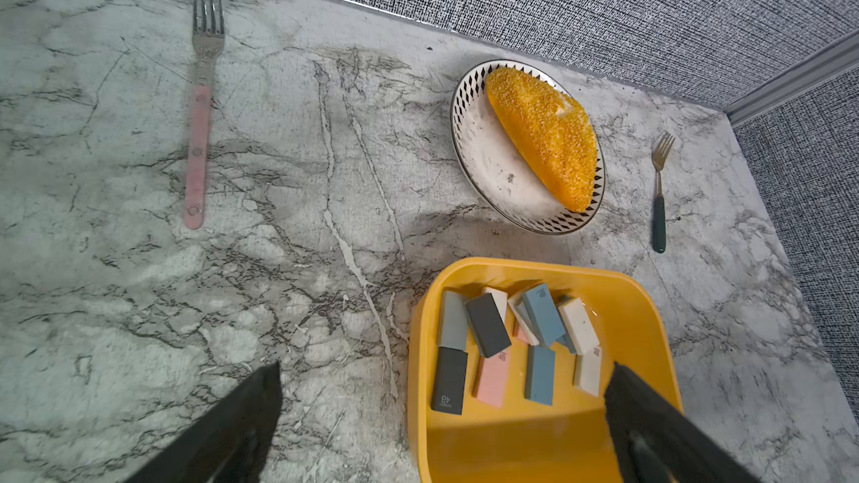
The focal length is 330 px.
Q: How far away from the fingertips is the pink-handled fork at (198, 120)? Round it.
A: Looks like 11 in.
